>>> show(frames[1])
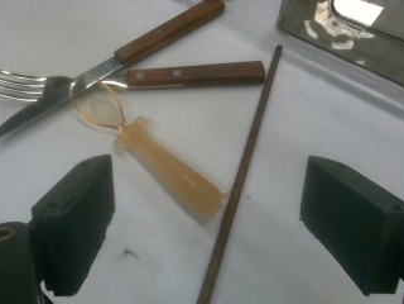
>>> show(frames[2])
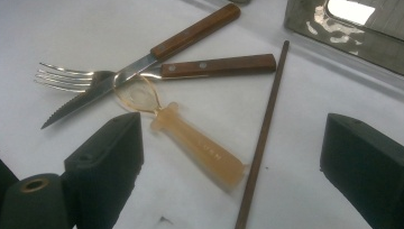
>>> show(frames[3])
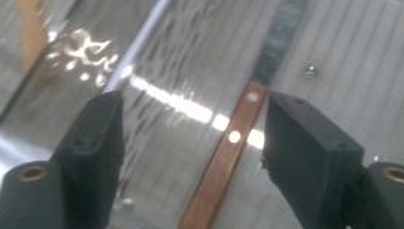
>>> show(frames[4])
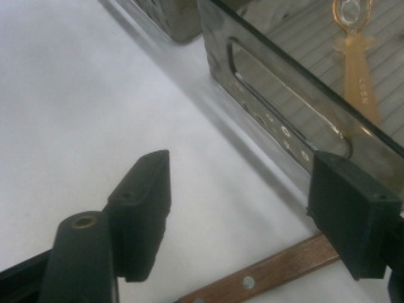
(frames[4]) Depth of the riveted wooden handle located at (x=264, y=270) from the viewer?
5.5 inches
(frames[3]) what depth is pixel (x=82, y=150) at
2.7 inches
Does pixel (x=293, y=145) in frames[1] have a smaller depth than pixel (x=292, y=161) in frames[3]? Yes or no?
no
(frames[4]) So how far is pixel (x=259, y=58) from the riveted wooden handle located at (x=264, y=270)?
4.2 inches
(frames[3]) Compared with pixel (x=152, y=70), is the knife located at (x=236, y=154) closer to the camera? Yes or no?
no
